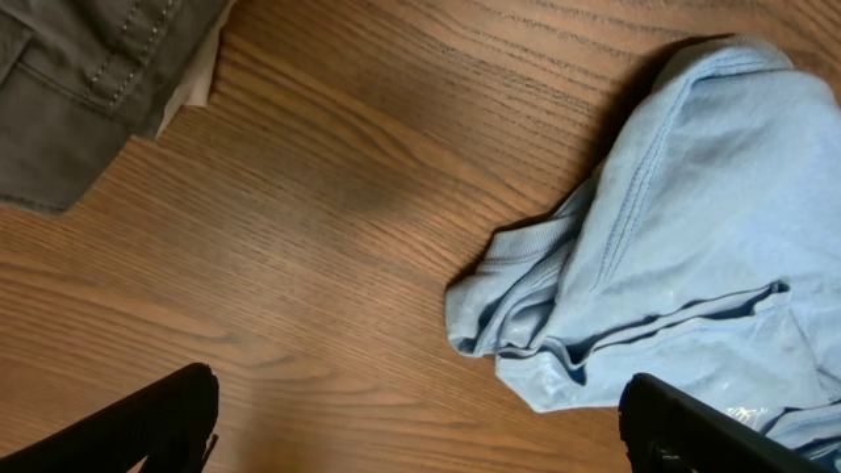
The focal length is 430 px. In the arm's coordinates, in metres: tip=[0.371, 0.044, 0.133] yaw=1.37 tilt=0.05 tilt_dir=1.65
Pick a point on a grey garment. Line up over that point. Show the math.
Grey garment: at (95, 53)
Going straight down, the gripper lands at: (408, 188)
Offset right in the picture ≈ -0.088 m
Offset up in the picture ≈ 0.067 m
Picture right, in the arm's axes = (cos(yaw), sin(yaw)) = (cos(1.37), sin(1.37)) = (0.199, 0.980)
Picture up, in the arm's axes = (-sin(yaw), cos(yaw)) = (-0.980, 0.199)
Move = offset right × picture right + offset up × picture up = -0.088 × (0.199, 0.980) + 0.067 × (-0.980, 0.199) = (-0.083, -0.073) m
Target = tip + move = (0.371, 0.044) + (-0.083, -0.073) = (0.288, -0.029) m
Length of the move = √((-0.083)² + (-0.073)²) = 0.111 m
Lined up to begin with (within 0.02 m)? 0.111 ≥ 0.02, so no
